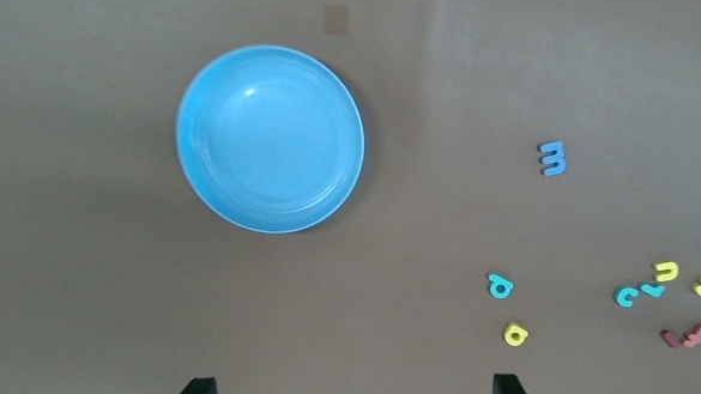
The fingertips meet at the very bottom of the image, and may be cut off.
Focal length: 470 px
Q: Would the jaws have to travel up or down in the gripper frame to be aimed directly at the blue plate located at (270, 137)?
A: Up
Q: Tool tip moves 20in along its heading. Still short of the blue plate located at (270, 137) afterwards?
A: No
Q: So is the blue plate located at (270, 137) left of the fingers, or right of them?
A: Left
